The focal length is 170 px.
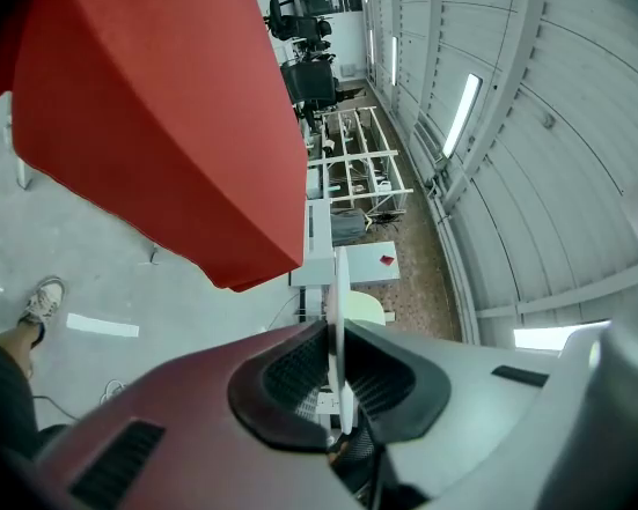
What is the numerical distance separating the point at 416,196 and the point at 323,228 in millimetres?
2921

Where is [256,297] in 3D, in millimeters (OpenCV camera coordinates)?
(-576, 400, 1574)

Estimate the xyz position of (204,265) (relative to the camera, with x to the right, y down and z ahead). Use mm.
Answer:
(-332, 35, 465)

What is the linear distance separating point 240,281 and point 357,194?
2.404 metres

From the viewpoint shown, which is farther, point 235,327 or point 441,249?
point 441,249

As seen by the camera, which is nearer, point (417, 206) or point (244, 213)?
point (244, 213)

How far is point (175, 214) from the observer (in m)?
0.256

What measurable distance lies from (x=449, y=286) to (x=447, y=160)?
214.4cm

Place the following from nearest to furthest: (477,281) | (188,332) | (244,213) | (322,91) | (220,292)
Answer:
(244,213) → (188,332) → (220,292) → (322,91) → (477,281)

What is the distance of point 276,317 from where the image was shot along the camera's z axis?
1901mm

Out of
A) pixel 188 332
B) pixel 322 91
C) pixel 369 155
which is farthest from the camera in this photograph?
pixel 369 155

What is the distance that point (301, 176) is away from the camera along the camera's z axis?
0.655 m

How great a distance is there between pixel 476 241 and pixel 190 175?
10.404 feet

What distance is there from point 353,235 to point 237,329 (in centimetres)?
190.7

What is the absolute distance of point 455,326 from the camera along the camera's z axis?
2186 mm

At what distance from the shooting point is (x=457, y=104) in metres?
1.590

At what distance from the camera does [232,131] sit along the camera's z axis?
232 mm

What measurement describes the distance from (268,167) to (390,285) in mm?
2649

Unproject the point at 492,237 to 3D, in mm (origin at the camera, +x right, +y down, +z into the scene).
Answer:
(2303, -177, 1709)

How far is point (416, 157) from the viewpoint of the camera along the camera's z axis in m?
3.039

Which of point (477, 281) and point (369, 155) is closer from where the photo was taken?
point (477, 281)

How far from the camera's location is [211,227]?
0.986 feet

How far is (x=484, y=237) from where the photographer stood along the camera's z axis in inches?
74.02
